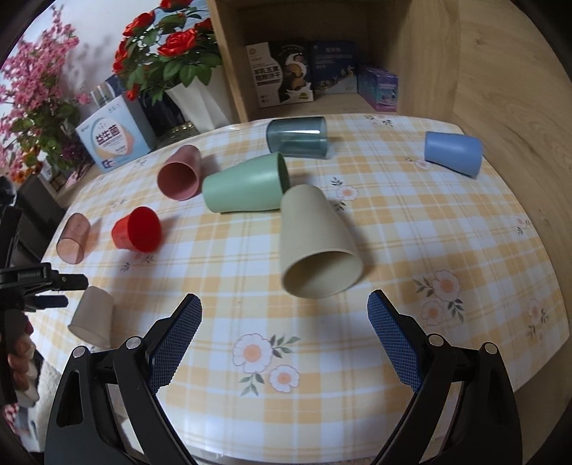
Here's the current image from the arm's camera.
Q: If the blue cup at pixel <457, 152> were pushed straight toward the dark teal cup at pixel <302, 137>, which way would it move from the camera's view, left or right?
A: left
Q: If we keep only the pixel columns to the left of the blue cup at pixel <457, 152>'s center, is the dark teal cup at pixel <302, 137>'s center kept?
A: yes
Q: Rotate this image 180 degrees: would the beige cup at pixel <320, 262> then appear higher than the blue cup at pixel <457, 152>?
A: yes
Q: If fog creeps into the image from the bottom edge, which of the dark teal cup at pixel <302, 137> or the beige cup at pixel <320, 262> is swallowed first?
A: the beige cup
